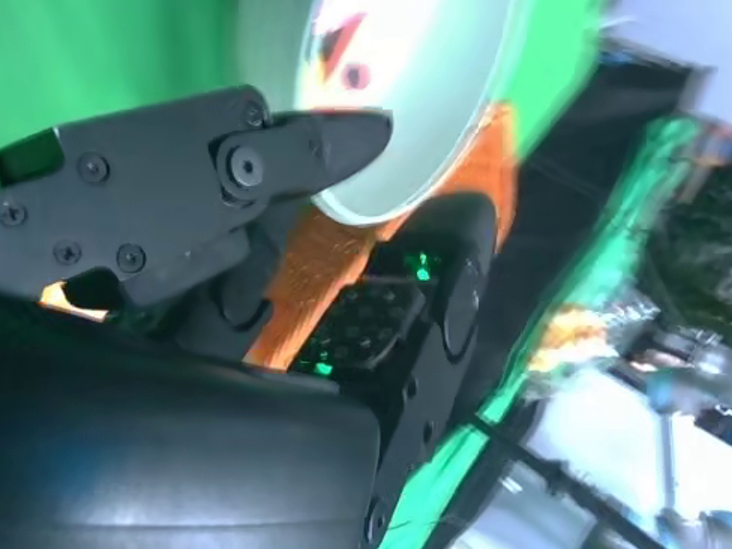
(1) Calculate the distance from the surface at (80, 12) to the surface at (711, 368). Use a full sentence.
Solution: The surface at (80, 12) and the surface at (711, 368) sit about 116.6 cm from each other.
(2) How far is the surface at (636, 113) from me, looking through this camera? Use a full sentence.
Solution: By my estimate, the surface at (636, 113) is 107.0 cm from the camera.
(3) So how far away from us is the surface at (711, 368) in this picture? Use a full sentence.
Solution: The surface at (711, 368) appears at a camera distance of 106.9 cm.
(4) Is it the case that the surface at (632, 285) is closer to the camera than the surface at (596, 480)? Return a boolean.
Solution: true
(5) Does the surface at (80, 12) fall at a range of less than 10 cm from the camera? Return a boolean.
Solution: false
(6) Find the distance between the surface at (669, 432) and the camera. Use a full sentence.
Solution: Relative to the camera, the surface at (669, 432) sits at a depth of 142.2 cm.
(7) distance camera the surface at (606, 101)
Use a full sentence.
Solution: In this image, the depth of the surface at (606, 101) is roughly 108.2 cm.
